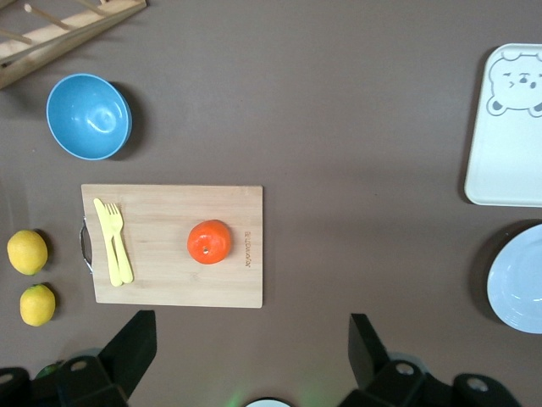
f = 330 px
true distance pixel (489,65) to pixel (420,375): 24 inches
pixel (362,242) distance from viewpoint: 24 inches
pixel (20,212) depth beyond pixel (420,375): 20 inches
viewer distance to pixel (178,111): 22 inches
